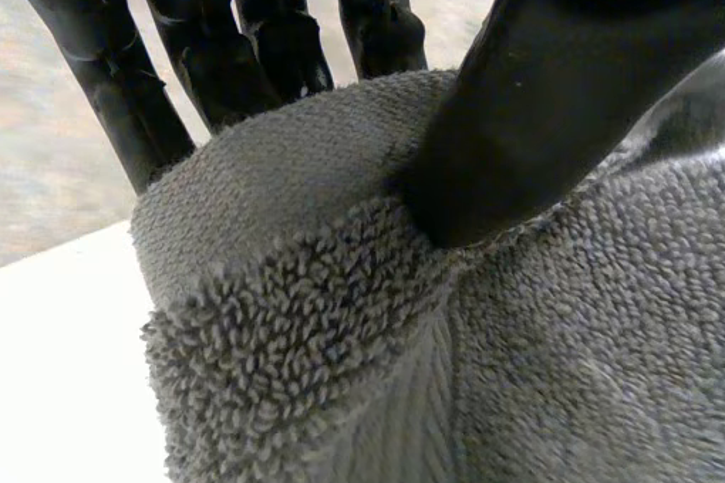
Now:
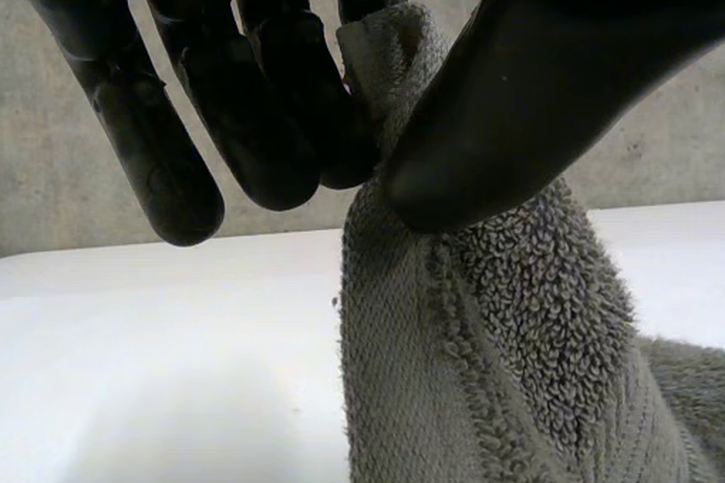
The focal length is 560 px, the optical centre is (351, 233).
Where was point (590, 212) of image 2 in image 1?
hidden
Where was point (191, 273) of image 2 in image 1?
[29, 296]
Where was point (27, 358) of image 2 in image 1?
out of view
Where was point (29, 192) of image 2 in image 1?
out of view
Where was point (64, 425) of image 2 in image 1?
out of view
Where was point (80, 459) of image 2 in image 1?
out of view
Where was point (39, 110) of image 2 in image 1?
out of view
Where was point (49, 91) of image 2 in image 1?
out of view
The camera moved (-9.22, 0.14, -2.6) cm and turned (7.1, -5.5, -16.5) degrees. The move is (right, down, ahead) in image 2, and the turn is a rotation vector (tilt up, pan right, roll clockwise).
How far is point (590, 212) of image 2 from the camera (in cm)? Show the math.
In image 1: hidden, so can't triangulate
Estimated depth ≈ 68.9 cm
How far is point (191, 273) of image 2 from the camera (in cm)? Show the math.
In image 1: (29, 296)
Lens distortion: small
Corrected for the turn = (29, 296) rotated by (-7.1, 5.5, 16.5) degrees = (79, 278)
Parallax in x = 79 − 191 = -112 px
Pixels from centre = 79 − 351 = -272 px
Depth = (focal length × move right − pixels from centre × move ahead) / parallax = (560 × (-9.22) − (-272) × (-2.6)) / (-112) = (-5163.2 − 707.2) / (-112) = -5870.4 / (-112) = 52.4 cm
